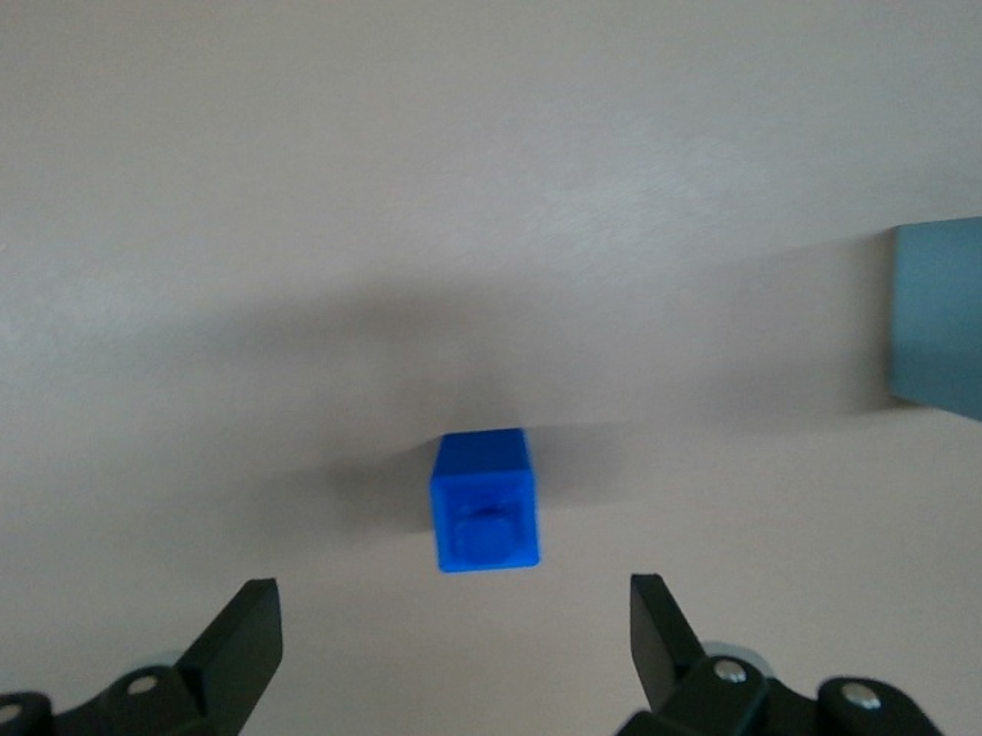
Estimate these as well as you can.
The blue block at pixel 482,483 lies ahead of the gripper tips, along the gripper axis, by 10 centimetres.
